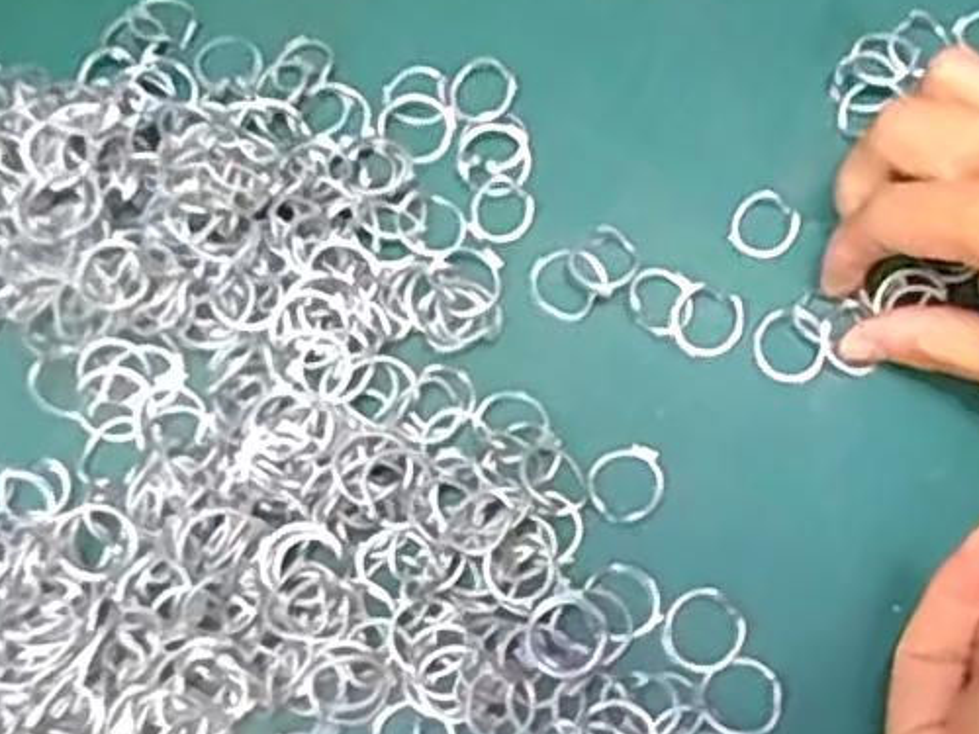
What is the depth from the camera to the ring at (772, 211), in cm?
36.0
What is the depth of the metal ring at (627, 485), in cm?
34.0
